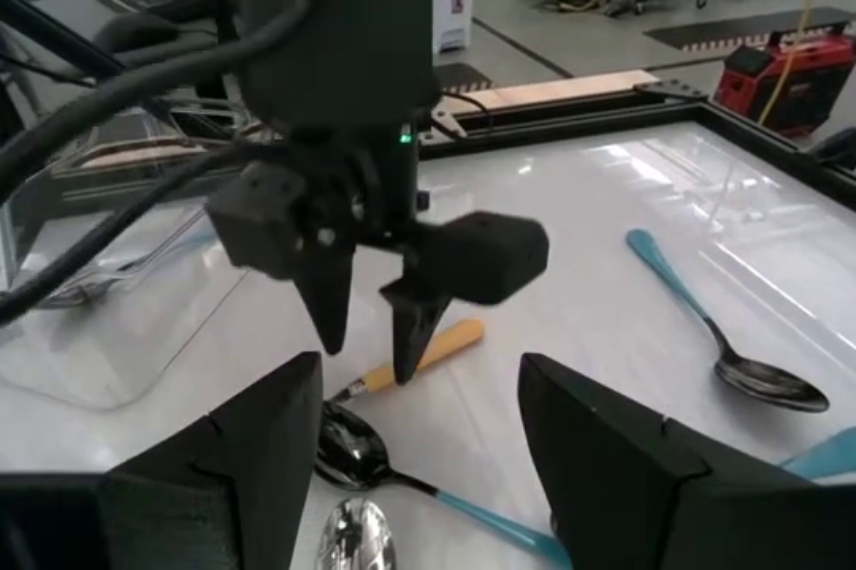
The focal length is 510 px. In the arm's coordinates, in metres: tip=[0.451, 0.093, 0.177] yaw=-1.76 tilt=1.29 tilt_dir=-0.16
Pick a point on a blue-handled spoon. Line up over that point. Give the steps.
Blue-handled spoon: at (764, 380)
Going straight down, the gripper lands: below the image
Error right in the image ≈ 0.200 m
Error up in the image ≈ 0.126 m
Image right, in the arm's axes = (cos(yaw), sin(yaw)) = (cos(-1.76), sin(-1.76)) = (-0.188, -0.982)
Image up, in the arm's axes = (-sin(yaw), cos(yaw)) = (0.982, -0.188)
Move = error right × image right + error up × image up = 0.200 × (-0.188, -0.982) + 0.126 × (0.982, -0.188) = (0.086, -0.220) m
Target = tip + move = (0.451, 0.093) + (0.086, -0.220) = (0.537, -0.127) m
Length of the move = √(0.086² + (-0.220)²) = 0.236 m
Lined up before the move (within 0.02 m)? 0.236 ≥ 0.02, so no
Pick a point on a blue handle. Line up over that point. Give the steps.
Blue handle: at (641, 239)
Going straight down, the gripper lands: below the image
Error right in the image ≈ 0.193 m
Error up in the image ≈ 0.282 m
Image right, in the arm's axes = (cos(yaw), sin(yaw)) = (cos(-1.76), sin(-1.76)) = (-0.188, -0.982)
Image up, in the arm's axes = (-sin(yaw), cos(yaw)) = (0.982, -0.188)
Move = error right × image right + error up × image up = 0.193 × (-0.188, -0.982) + 0.282 × (0.982, -0.188) = (0.241, -0.243) m
Target = tip + move = (0.451, 0.093) + (0.241, -0.243) = (0.692, -0.150) m
Length of the move = √(0.241² + (-0.243)²) = 0.342 m
Lined up before the move (within 0.02 m)? 0.342 ≥ 0.02, so no
